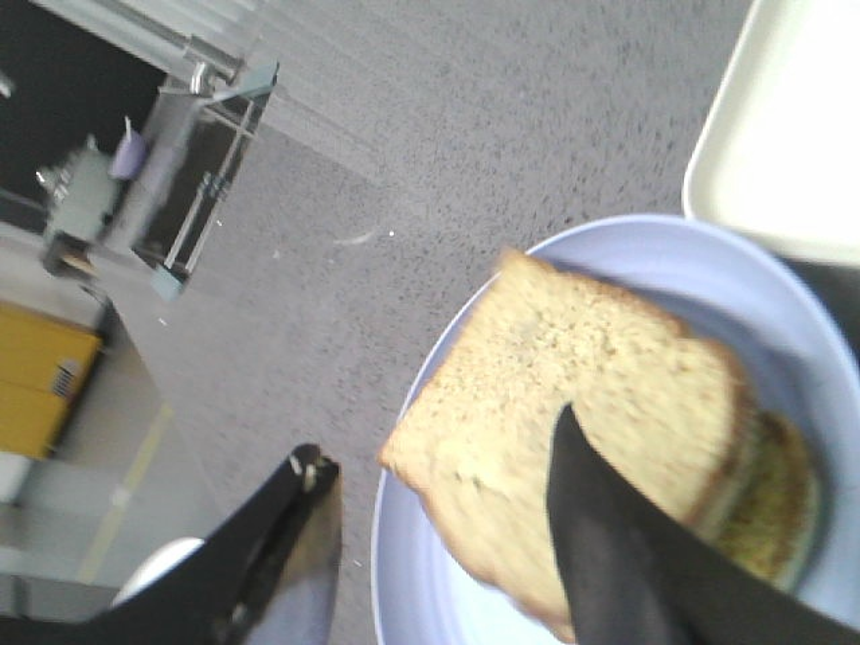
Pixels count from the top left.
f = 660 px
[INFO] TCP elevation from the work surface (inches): 6
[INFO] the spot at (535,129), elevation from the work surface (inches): 0
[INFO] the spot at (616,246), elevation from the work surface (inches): 1
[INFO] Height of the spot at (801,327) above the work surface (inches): 1
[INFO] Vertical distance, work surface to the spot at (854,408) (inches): 1
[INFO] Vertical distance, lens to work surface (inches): 9
